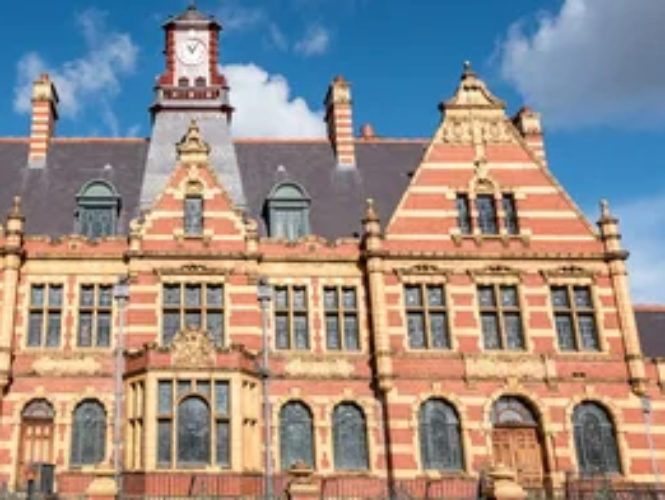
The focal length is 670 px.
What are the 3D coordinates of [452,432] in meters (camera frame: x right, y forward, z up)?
(4.10, 26.01, -6.69)

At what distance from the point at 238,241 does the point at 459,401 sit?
10.2m

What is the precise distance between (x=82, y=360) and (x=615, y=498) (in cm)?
1747

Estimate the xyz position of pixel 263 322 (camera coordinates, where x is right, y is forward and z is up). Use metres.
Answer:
(-2.69, 25.22, -2.75)

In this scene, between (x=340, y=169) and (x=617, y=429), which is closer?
(x=617, y=429)

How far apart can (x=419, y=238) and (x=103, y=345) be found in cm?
1334

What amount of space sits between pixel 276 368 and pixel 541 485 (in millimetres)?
10149

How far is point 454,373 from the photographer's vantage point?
26.7 metres

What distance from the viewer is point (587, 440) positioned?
1064 inches

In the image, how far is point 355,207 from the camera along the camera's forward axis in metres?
30.6

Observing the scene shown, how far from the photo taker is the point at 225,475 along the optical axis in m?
21.7

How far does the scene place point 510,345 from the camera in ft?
91.9

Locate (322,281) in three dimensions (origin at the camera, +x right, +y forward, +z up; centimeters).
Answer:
(-58, 2724, -130)

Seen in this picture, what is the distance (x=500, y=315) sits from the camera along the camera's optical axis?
28264mm

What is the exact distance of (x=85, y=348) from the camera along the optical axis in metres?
24.0

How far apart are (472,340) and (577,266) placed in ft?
17.8

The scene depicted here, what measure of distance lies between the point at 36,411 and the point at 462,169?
1998 cm

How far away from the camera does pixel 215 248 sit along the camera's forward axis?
26.2 metres

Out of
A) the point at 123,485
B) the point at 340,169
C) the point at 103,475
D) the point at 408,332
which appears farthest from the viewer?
the point at 340,169

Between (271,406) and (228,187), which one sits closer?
(271,406)

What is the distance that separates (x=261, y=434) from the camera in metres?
23.6

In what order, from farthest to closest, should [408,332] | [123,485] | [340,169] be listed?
[340,169] > [408,332] > [123,485]
